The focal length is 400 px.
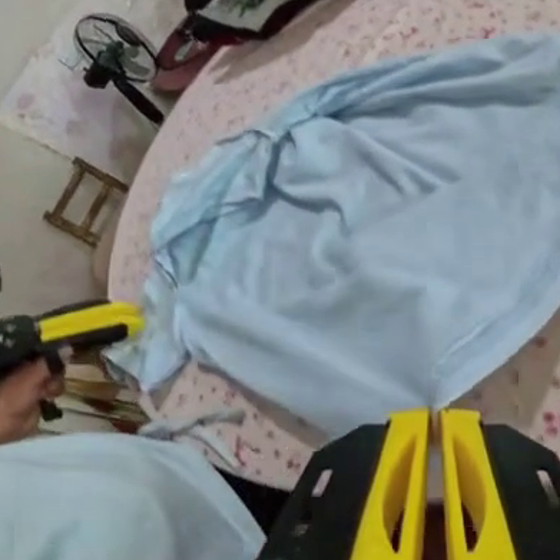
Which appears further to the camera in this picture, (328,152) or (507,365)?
(328,152)

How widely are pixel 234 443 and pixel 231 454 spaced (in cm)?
1.1

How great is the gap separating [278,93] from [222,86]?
299 mm

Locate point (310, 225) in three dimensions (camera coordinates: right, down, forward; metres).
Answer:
(0.026, -0.051, 0.392)

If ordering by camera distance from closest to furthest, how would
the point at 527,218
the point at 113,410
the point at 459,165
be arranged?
the point at 527,218, the point at 459,165, the point at 113,410

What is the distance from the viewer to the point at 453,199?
0.940 ft

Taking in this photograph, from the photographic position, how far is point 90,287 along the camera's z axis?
2.216m

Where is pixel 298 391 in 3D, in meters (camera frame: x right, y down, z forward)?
(0.012, 0.082, 0.297)

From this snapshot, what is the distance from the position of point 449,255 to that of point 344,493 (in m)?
0.221

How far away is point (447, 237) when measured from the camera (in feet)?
0.894

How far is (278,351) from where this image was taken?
1.079 feet

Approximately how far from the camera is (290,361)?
0.315 meters

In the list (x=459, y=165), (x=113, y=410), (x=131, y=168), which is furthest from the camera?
(x=131, y=168)

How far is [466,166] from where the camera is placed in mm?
295

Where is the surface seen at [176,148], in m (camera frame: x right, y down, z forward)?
(-0.218, -0.271, 0.850)

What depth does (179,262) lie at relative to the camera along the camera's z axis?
50.5 cm

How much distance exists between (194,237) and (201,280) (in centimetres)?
5.6

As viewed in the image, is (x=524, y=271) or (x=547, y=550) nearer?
(x=547, y=550)

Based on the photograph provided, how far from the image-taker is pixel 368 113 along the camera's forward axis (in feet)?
1.382

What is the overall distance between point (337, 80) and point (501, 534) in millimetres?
460

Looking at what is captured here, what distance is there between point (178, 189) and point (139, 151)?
1861mm

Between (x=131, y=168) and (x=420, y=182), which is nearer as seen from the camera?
(x=420, y=182)

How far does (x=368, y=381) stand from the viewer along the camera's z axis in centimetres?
25.6
